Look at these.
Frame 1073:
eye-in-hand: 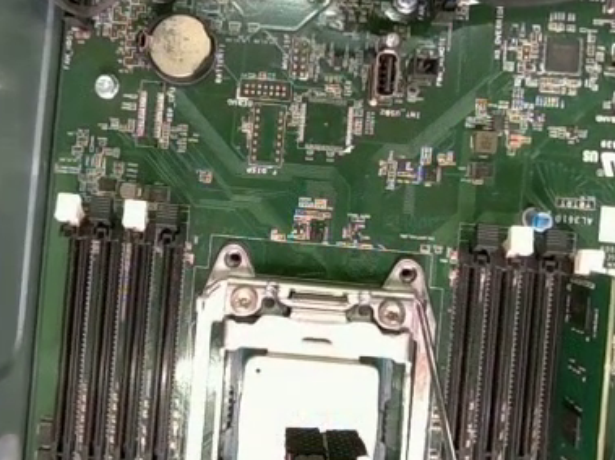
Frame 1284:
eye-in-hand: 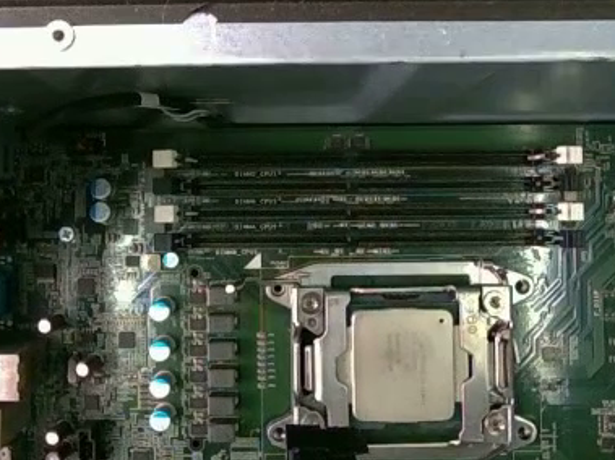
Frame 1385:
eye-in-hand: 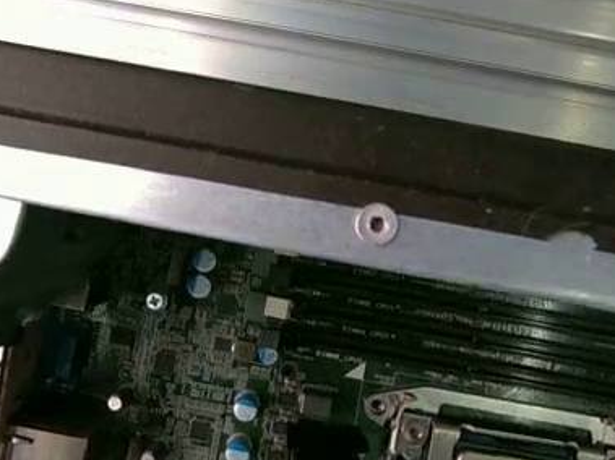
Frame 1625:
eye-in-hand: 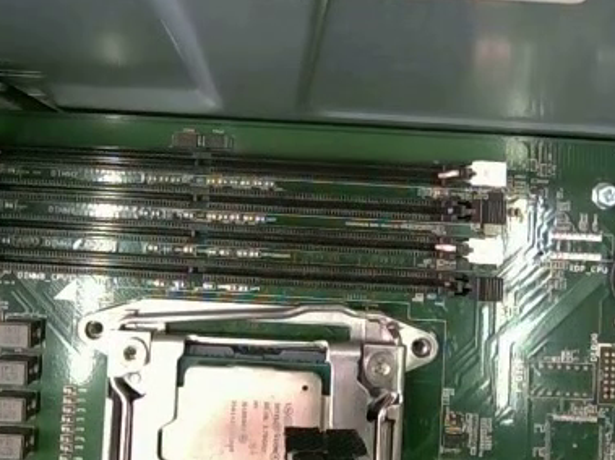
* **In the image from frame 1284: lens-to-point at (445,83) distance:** 18.5cm
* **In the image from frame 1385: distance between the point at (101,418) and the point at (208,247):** 6.7cm
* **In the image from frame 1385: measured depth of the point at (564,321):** 22.7cm
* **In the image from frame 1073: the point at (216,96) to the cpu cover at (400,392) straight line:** 11.1cm
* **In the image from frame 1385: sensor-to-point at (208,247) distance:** 22.3cm
